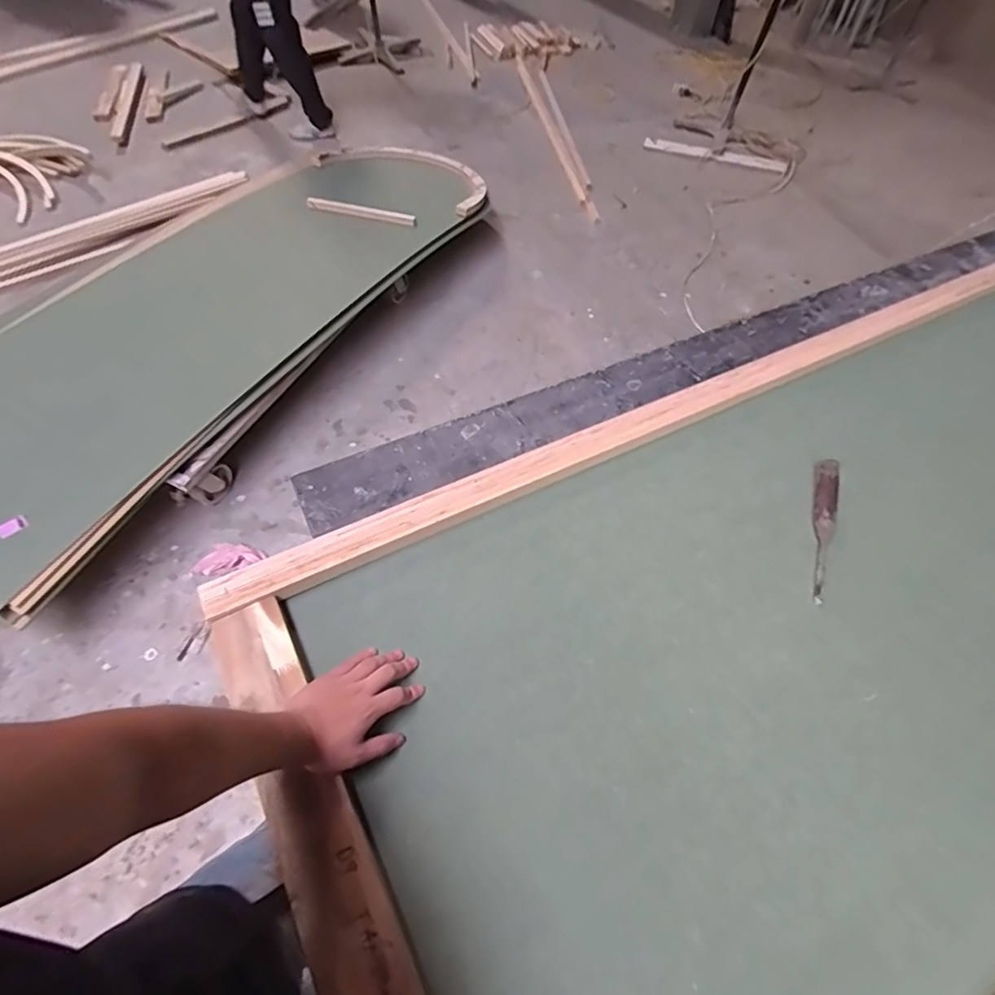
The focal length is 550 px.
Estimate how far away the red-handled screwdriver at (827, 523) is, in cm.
78.1
